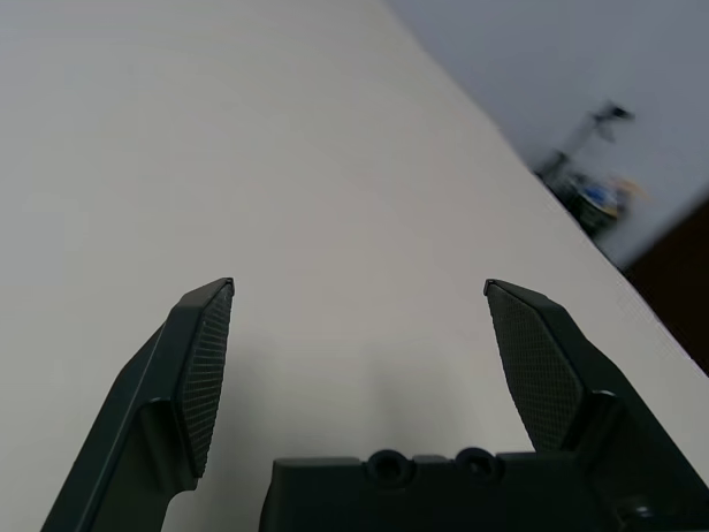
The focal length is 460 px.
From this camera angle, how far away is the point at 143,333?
21.0 cm

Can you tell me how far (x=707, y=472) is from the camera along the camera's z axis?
0.292m

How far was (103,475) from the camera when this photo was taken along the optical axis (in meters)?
0.066

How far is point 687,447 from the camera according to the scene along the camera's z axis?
0.299 meters

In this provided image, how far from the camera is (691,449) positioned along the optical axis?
0.982ft

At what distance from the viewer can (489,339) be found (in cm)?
29.3
